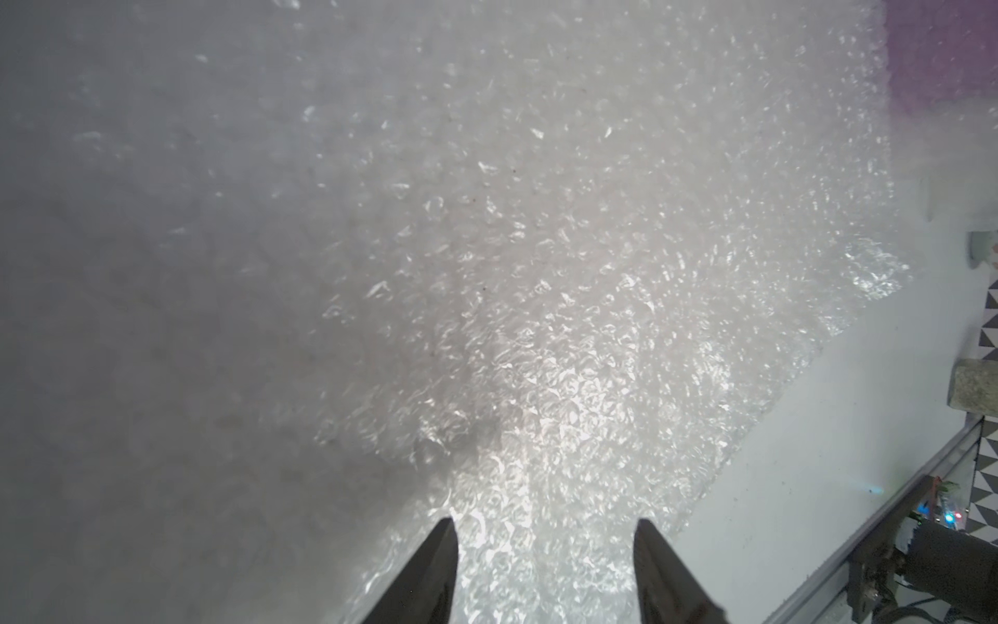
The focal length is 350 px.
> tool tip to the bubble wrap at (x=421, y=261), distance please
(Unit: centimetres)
7 cm
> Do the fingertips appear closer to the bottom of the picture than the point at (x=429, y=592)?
no
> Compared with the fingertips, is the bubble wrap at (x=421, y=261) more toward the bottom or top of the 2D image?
top
